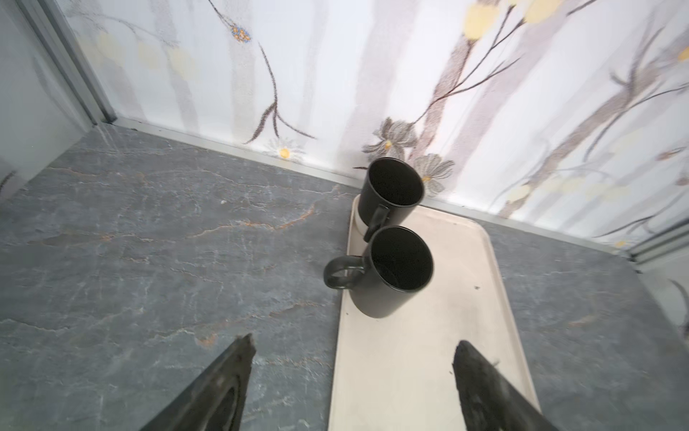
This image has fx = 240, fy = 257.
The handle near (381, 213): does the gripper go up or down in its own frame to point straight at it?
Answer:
down
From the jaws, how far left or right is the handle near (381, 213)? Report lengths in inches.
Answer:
right 1.6 inches
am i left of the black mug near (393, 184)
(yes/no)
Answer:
yes
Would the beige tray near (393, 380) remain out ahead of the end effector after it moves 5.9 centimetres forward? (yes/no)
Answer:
yes
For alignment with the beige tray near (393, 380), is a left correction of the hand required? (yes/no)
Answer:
no
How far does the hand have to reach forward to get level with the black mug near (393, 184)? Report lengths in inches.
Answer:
11.5 inches
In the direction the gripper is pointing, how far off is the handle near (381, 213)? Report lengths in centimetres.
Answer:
21.9 centimetres
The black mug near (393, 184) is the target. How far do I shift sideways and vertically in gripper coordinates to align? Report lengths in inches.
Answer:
right 2.7 inches, then down 1.7 inches
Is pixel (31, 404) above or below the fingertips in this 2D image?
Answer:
below
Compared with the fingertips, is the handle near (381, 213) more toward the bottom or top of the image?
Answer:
top
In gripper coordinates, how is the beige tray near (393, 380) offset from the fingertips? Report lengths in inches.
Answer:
right 2.0 inches, then down 8.3 inches, then forward 4.4 inches
